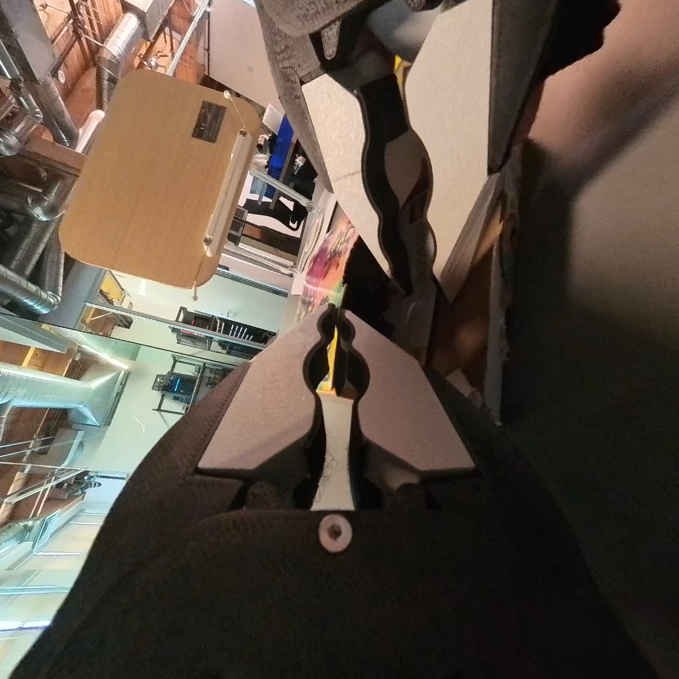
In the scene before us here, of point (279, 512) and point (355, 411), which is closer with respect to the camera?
point (279, 512)

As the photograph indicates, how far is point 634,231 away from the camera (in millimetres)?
87

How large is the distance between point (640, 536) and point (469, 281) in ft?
0.331

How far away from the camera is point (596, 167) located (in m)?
0.103

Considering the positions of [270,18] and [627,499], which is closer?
[627,499]

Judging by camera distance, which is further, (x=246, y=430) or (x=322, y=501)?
(x=322, y=501)

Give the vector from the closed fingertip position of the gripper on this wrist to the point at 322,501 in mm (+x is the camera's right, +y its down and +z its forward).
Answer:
(-13, 137, 62)

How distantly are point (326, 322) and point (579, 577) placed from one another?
0.101 metres

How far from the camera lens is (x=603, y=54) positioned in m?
0.113

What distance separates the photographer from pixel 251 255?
362.4 centimetres

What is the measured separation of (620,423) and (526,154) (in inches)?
4.88

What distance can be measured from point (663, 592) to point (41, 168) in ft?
12.672

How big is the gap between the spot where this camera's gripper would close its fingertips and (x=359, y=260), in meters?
0.035

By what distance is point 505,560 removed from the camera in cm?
4.7

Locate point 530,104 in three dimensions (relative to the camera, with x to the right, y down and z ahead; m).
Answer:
(0.056, -0.069, 0.084)

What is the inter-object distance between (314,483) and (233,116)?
0.572 m

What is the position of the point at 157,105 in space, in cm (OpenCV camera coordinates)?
(-30.0, -38.5, 46.9)

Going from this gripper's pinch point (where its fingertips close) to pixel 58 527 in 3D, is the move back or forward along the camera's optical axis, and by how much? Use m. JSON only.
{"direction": "forward", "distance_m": 4.681}

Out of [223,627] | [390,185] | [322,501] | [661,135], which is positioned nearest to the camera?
[223,627]

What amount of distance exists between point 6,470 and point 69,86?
16.701 feet

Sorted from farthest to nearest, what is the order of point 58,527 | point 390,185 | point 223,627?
point 58,527
point 390,185
point 223,627

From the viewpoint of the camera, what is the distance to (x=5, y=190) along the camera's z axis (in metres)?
2.400

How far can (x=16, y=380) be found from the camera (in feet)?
10.473

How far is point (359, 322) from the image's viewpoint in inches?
4.72

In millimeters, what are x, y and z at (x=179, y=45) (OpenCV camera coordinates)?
(-2586, -4746, 4603)

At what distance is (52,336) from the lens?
2892 millimetres

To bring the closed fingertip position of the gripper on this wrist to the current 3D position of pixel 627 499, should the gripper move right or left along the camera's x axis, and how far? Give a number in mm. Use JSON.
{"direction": "right", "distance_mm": 73}
